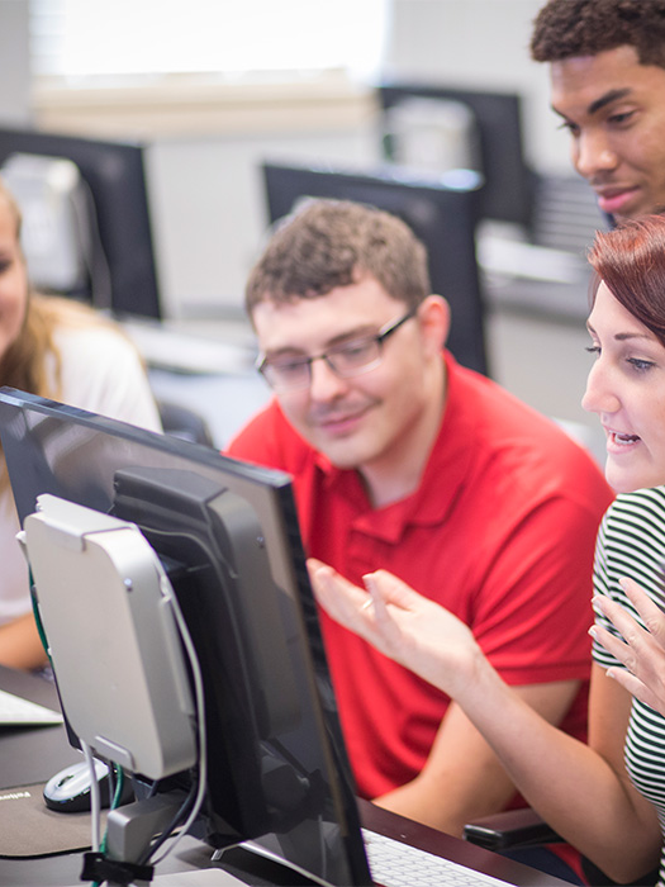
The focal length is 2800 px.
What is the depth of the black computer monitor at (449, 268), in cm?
322.7
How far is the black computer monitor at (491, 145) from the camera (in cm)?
467.0
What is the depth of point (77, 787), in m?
2.500
